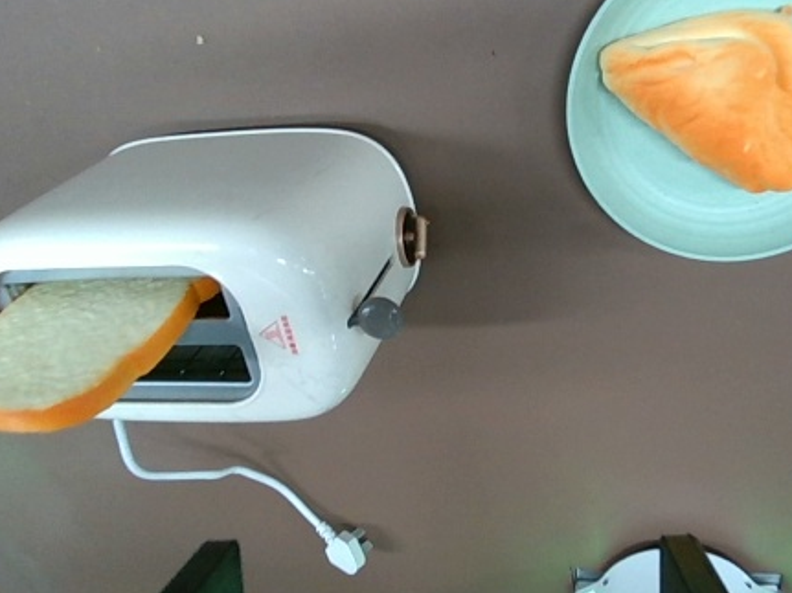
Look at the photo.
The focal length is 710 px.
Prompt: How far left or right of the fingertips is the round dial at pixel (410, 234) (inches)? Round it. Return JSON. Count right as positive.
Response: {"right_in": -2}

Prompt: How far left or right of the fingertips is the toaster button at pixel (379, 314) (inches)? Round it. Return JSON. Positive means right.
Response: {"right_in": -2}

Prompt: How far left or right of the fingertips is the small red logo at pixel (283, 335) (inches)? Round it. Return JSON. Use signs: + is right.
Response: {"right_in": -4}

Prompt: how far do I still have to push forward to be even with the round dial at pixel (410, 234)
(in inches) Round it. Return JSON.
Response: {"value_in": 12}

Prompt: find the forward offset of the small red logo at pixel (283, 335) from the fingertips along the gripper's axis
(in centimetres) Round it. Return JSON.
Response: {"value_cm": 22}

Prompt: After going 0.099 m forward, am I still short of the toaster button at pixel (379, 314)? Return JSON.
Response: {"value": true}

